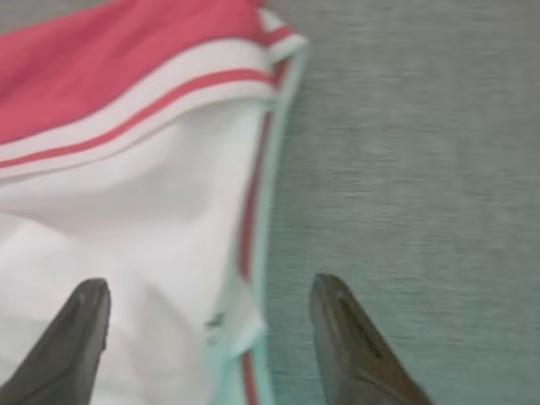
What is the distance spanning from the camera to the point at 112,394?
0.393ft

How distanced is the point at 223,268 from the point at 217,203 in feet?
0.057

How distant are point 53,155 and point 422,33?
0.112 meters

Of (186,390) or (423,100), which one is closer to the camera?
(186,390)

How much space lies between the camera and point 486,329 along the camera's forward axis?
0.142 metres

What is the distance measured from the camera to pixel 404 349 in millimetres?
141

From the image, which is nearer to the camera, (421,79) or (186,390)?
(186,390)

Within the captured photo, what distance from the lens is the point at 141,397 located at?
11.8 cm

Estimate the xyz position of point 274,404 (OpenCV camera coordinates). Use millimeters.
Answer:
(1, 56, 138)

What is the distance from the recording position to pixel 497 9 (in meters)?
0.161

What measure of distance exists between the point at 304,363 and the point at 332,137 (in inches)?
2.56

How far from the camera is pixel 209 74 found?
13.3cm

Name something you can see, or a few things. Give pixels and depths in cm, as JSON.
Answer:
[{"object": "white sleeve cloth", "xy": [55, 251], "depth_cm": 12.8}]

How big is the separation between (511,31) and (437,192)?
0.052 meters

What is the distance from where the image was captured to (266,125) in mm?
139

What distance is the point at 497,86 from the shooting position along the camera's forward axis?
0.511 ft

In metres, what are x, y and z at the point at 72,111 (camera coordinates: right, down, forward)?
(-0.058, -0.027, 0.146)

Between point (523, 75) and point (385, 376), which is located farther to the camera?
point (523, 75)
